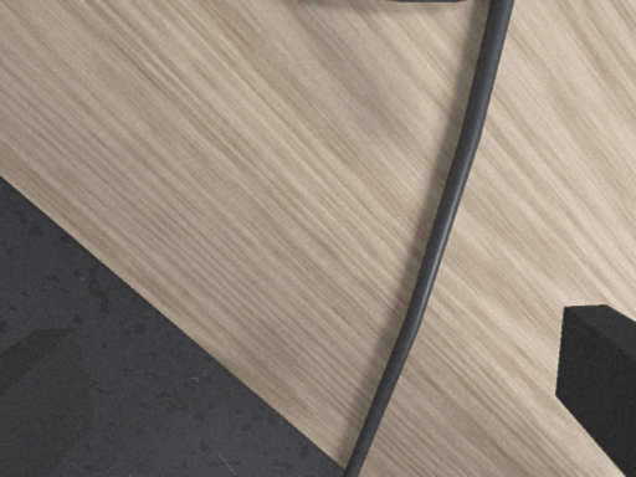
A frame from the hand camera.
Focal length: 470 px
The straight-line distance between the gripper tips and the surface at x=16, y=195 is 13 cm.
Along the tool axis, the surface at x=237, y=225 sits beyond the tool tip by 6 cm.
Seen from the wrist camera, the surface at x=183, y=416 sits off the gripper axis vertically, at 7 cm down.
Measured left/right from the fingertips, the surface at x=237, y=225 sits 3 cm left.
